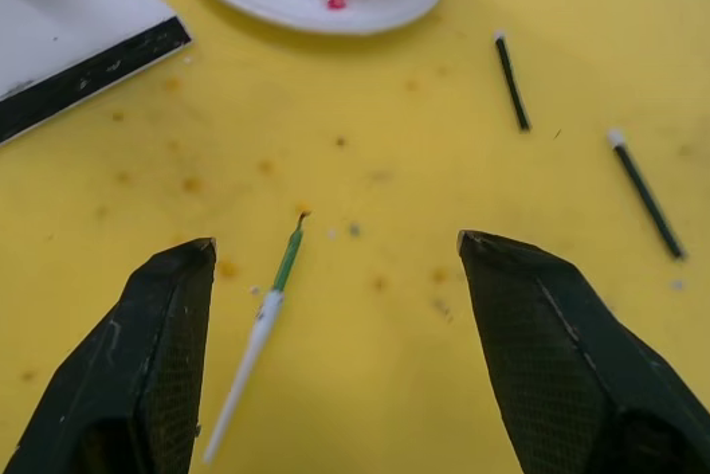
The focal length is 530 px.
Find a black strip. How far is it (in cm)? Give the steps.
Pixel: (2, 121)
Edge pixels: (68, 68), (83, 98)
Size in pixels = sqrt((83 - 68)^2 + (98 - 68)^2) = 34 px
Actual size ≈ 1.1 cm
Distance = focal length * actual size / size in pixels = 530 * 1.1 / 34 = 17.1 cm
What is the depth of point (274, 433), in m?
0.133
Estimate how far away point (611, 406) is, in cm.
6.0
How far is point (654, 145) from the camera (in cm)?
21.2
